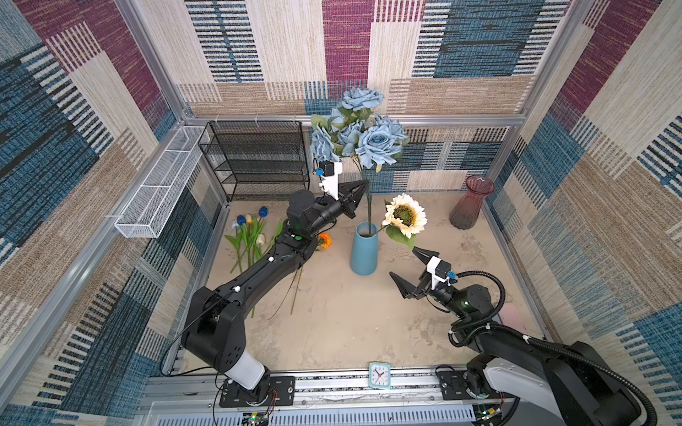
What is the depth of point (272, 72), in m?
0.851
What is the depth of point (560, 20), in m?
0.778
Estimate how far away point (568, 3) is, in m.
0.748
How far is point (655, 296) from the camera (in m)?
0.582
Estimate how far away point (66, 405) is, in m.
0.539
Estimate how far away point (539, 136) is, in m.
0.922
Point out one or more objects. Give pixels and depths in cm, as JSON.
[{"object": "tulip bunch with green leaves", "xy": [248, 236], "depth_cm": 106.6}, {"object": "black wire shelf rack", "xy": [252, 161], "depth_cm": 112.1}, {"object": "small teal alarm clock", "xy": [379, 373], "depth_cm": 75.7}, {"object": "red ribbed glass vase", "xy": [465, 216], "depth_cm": 106.9}, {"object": "aluminium front rail", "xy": [412, 400], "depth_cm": 73.7}]
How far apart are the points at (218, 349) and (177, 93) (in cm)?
84.7
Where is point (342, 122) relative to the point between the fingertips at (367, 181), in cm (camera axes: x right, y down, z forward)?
-6.5, -12.6, -8.3
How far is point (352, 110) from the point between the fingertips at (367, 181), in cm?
18.4
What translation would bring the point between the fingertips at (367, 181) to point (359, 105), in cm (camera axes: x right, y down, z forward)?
-2.8, -14.8, -12.3
